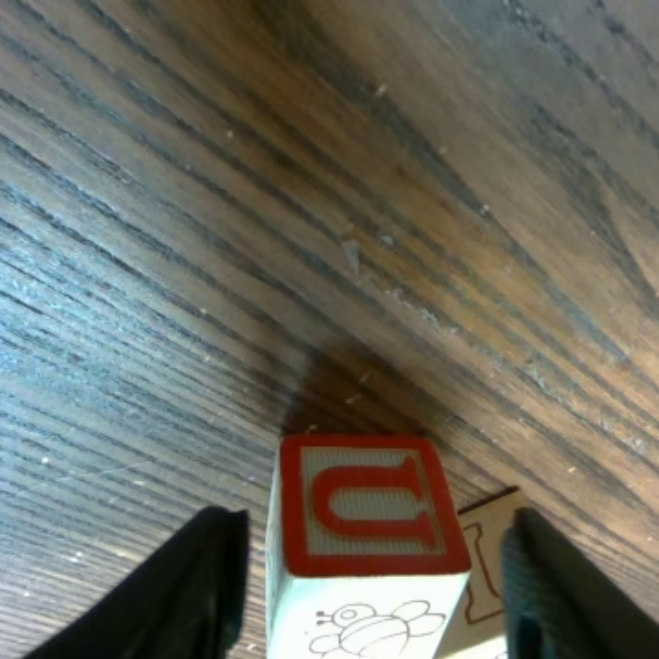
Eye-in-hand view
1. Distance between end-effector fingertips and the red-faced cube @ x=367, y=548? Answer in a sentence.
The gap from the gripper tips to the red-faced cube @ x=367, y=548 is around 0.6 centimetres.
